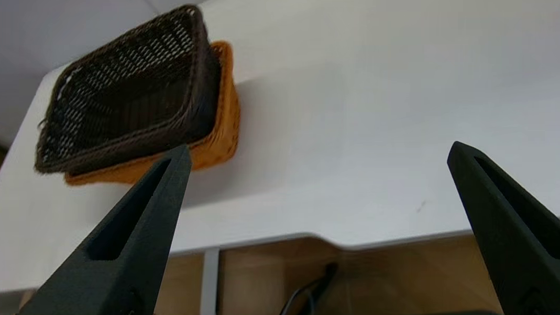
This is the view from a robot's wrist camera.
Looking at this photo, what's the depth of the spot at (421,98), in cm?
It's roughly 37.7 cm from the lens.
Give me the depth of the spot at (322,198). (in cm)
The spot at (322,198) sits about 35.0 cm away.
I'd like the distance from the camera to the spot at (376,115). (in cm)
Approximately 38.2 cm.
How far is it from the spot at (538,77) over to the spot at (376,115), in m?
Roughly 0.164 m.
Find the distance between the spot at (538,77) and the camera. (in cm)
The camera is 34.9 cm from the spot at (538,77).
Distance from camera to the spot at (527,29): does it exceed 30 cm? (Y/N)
Y
